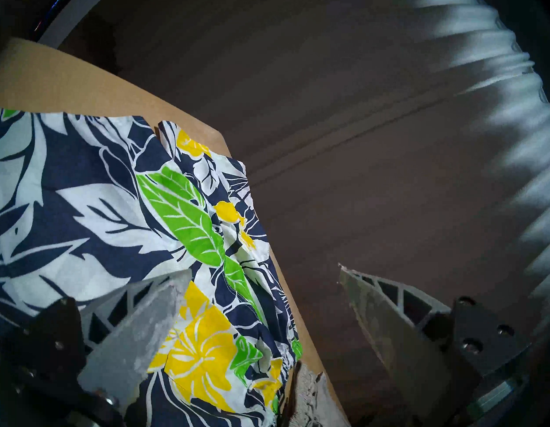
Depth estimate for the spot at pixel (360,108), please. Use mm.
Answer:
1013 mm.
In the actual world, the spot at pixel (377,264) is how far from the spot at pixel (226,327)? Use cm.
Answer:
Just about 100.9 cm.
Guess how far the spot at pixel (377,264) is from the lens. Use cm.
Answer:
Roughly 106.0 cm from the viewpoint.
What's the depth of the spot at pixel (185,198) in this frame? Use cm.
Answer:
Approximately 27.3 cm.
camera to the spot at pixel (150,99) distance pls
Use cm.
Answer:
The spot at pixel (150,99) sits about 32.3 cm away.
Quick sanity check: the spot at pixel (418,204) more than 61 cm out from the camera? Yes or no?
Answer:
yes
